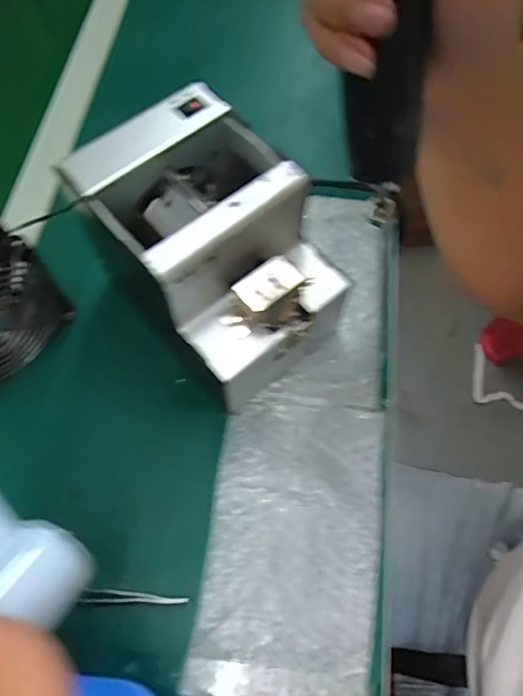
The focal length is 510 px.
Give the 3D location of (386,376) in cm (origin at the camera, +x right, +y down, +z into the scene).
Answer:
(11.0, 2.5, 44.6)

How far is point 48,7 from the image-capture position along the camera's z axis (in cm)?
140.9

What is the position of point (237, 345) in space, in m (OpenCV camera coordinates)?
(-0.017, -0.002, 0.362)

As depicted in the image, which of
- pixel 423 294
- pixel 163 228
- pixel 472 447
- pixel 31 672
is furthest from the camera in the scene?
pixel 472 447

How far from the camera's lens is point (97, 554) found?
439mm

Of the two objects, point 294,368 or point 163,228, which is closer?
point 163,228

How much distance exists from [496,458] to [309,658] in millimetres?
970

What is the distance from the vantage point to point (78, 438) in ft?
1.508

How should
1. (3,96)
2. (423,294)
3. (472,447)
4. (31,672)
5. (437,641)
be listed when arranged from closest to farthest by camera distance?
(31,672), (437,641), (423,294), (472,447), (3,96)

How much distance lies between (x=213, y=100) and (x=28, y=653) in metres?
0.351

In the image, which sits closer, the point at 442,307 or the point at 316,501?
the point at 316,501

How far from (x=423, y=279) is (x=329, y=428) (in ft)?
2.294

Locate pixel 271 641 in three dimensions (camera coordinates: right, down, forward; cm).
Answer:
(0.7, 20.1, 34.7)

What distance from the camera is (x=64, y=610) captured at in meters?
0.298

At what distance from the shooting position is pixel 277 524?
38.1 centimetres

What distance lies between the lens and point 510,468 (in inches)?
45.49

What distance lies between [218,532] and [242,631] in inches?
2.63

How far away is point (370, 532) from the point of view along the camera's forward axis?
37.4cm

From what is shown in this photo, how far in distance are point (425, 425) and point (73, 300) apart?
0.954 meters

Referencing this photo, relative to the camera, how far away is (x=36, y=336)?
0.421 metres

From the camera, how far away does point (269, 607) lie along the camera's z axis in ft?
1.171

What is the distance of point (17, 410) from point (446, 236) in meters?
0.383

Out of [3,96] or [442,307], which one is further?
[3,96]
